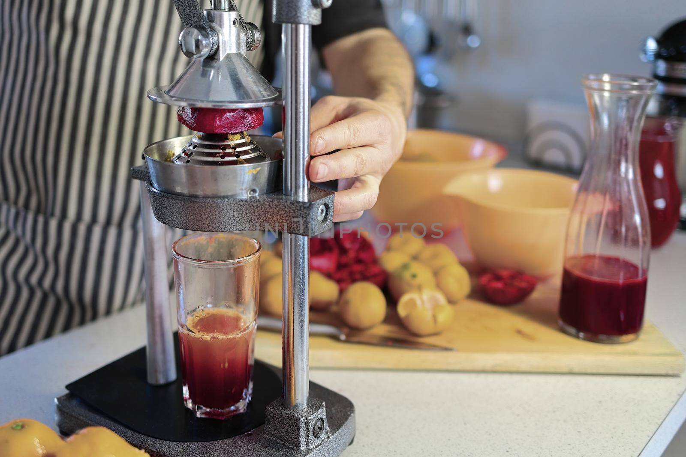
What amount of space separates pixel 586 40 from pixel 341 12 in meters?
0.77

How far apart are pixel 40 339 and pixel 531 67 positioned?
1344 millimetres

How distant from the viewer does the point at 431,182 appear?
45.0 inches

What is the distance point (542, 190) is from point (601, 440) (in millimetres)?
539

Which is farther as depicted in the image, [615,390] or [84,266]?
[84,266]

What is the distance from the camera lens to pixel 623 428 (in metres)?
0.70

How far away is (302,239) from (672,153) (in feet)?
2.70

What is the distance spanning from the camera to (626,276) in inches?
32.7

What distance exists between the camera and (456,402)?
749mm

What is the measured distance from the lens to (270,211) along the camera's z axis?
1.71 ft

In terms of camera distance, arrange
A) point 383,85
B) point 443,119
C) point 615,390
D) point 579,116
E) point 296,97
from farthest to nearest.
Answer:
point 443,119, point 579,116, point 383,85, point 615,390, point 296,97

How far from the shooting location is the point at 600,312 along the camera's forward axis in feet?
2.77

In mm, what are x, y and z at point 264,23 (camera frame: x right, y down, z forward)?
(-133, -349, 1157)

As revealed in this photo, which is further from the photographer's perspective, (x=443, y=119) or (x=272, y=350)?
(x=443, y=119)

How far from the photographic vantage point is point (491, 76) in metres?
1.88

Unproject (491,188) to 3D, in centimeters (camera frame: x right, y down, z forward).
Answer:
(25, -7, 115)

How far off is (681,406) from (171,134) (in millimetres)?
807

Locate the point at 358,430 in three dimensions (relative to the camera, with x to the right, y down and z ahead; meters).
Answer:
(0.02, 0.21, 0.69)

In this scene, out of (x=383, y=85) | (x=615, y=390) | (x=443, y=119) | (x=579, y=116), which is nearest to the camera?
(x=615, y=390)

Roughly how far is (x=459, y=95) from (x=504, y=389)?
4.35 feet

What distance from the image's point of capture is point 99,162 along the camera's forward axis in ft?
3.47

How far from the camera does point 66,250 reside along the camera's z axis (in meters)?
1.06

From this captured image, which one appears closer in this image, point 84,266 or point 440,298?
point 440,298
